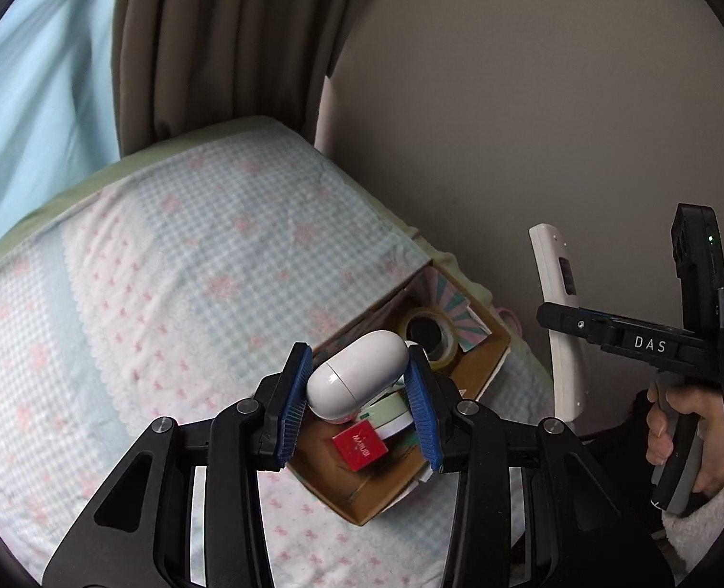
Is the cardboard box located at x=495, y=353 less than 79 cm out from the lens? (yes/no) yes
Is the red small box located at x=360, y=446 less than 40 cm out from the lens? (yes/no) yes
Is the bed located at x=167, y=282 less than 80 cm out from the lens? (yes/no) yes
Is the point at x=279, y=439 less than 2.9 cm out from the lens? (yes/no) no
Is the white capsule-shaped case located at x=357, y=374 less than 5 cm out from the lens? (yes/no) no
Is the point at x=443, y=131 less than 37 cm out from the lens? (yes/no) no
